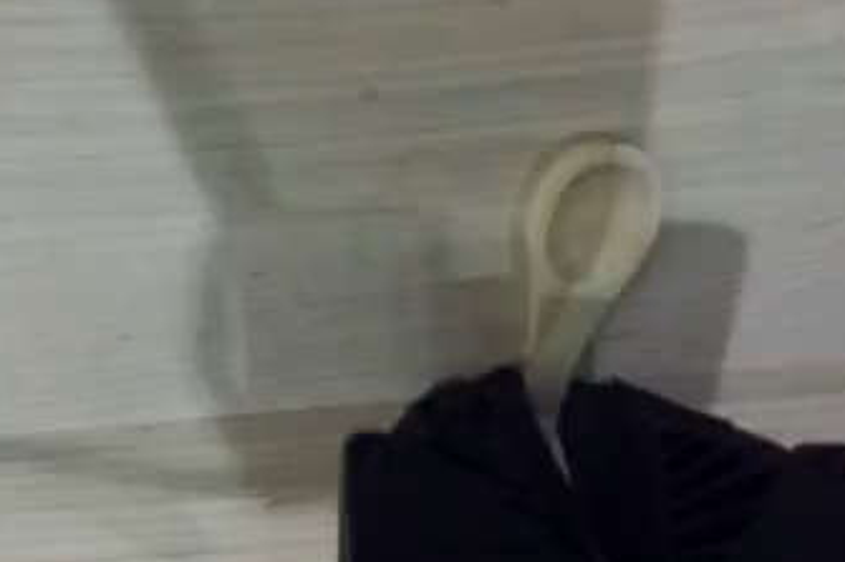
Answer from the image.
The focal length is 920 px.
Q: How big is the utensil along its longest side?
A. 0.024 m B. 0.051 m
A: B
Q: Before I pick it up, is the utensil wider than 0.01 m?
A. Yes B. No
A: A
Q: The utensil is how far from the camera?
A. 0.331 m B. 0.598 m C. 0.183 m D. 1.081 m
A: C
